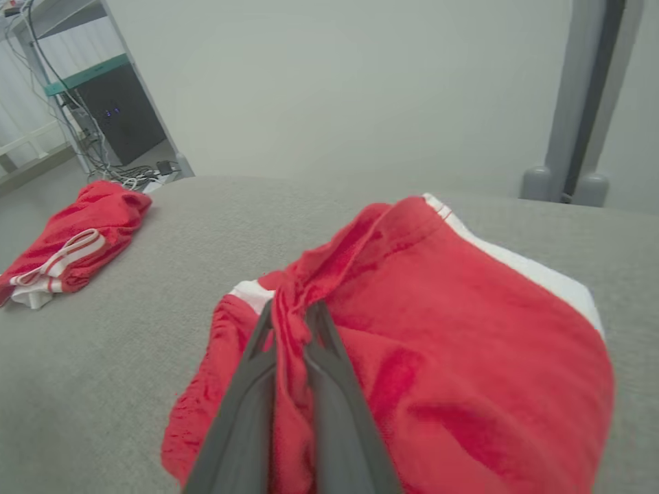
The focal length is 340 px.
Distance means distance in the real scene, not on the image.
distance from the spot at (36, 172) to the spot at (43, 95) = 0.52 m
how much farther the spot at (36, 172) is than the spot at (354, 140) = 1.27 m
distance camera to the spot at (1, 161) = 1.89 m
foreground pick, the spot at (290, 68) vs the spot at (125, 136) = the spot at (290, 68)
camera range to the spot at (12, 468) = 0.19 m
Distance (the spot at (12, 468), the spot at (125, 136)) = 2.06 m
